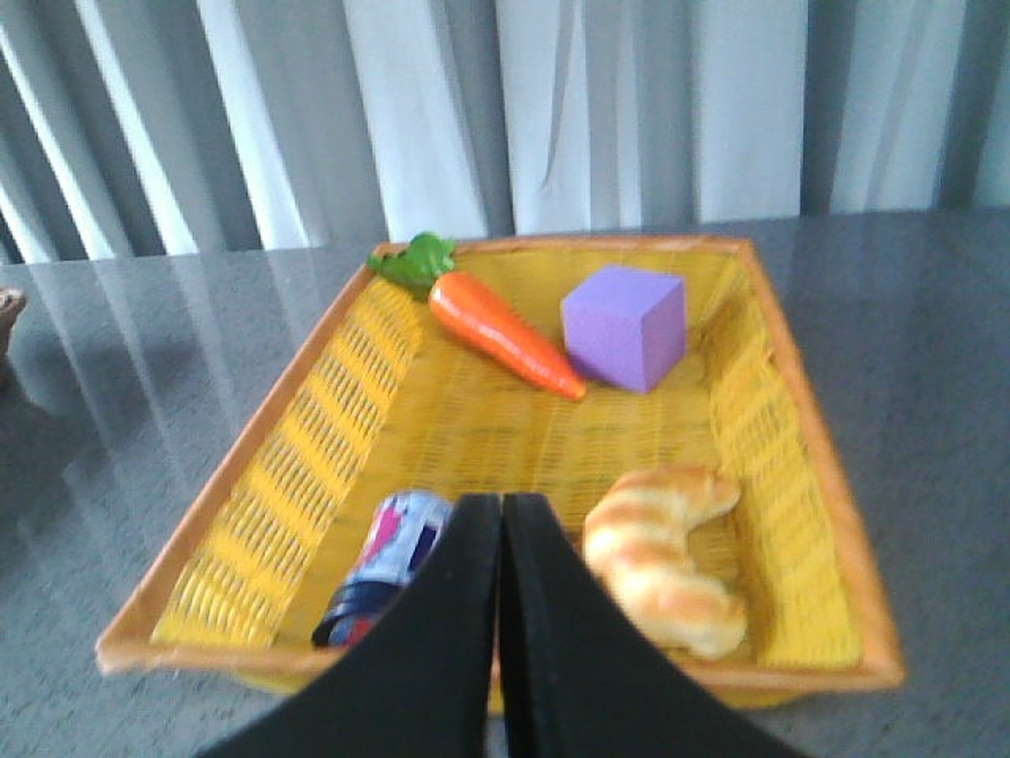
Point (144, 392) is 0.0 cm above the work surface.
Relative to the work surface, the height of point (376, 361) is 3.5 cm.
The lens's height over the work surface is 31.0 cm.
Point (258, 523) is 5.1 cm above the work surface.
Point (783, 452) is 5.1 cm above the work surface.
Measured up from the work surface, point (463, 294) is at 6.3 cm.
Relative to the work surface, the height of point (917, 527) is 0.0 cm.
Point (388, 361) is 2.7 cm above the work surface.
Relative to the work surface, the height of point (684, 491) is 3.9 cm.
